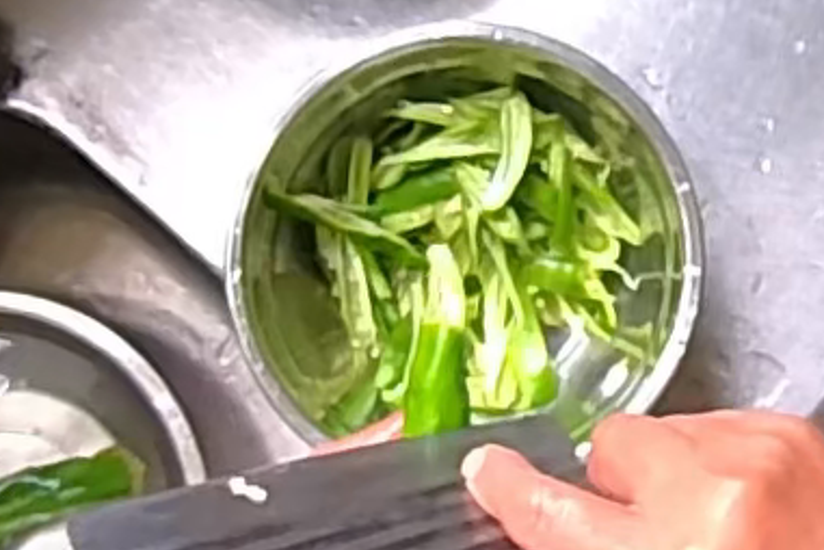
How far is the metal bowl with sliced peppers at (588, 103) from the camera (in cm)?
54.8
